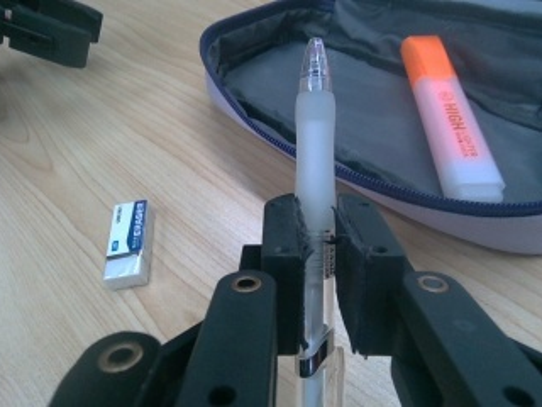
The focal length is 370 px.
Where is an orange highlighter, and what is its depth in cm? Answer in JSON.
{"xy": [449, 119], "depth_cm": 18.3}
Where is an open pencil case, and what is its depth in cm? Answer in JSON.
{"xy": [537, 229], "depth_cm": 14.2}
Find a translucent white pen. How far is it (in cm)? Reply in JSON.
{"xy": [315, 134], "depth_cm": 10.9}
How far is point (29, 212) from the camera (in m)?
0.206
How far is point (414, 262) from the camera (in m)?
0.166
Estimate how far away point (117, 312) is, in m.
0.165
